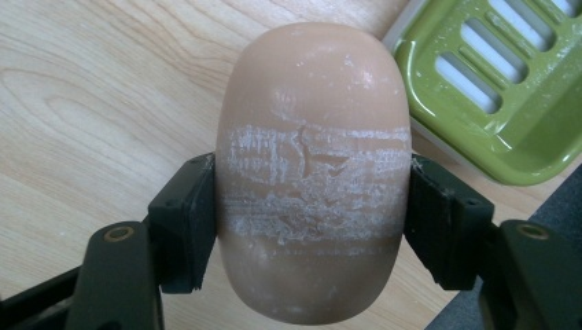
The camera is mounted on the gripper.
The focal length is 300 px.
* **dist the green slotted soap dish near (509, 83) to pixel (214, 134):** 14.7 cm
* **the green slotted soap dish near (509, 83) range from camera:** 14.4 cm
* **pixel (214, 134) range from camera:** 15.0 cm
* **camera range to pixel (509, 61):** 14.1 cm
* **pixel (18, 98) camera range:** 14.0 cm
